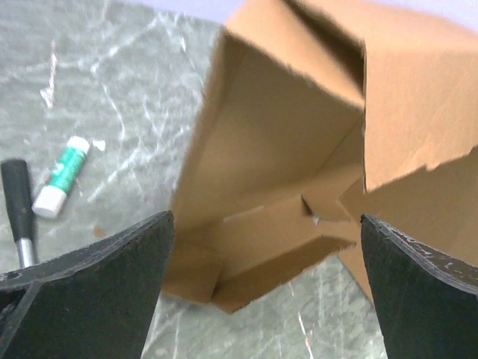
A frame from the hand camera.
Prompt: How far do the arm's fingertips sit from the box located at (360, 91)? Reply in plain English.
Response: It's 6.9 cm.

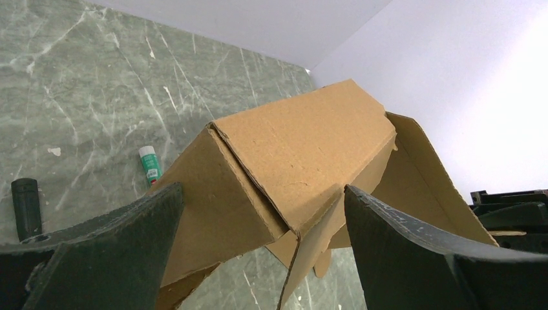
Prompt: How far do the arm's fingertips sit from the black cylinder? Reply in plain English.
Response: It's 26.4 cm.

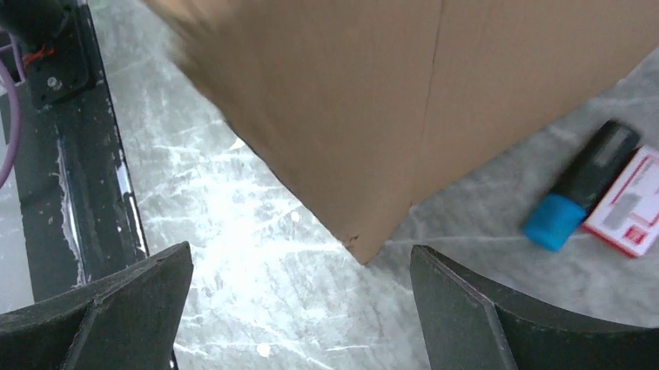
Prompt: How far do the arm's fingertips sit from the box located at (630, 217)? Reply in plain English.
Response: It's 23.3 cm.

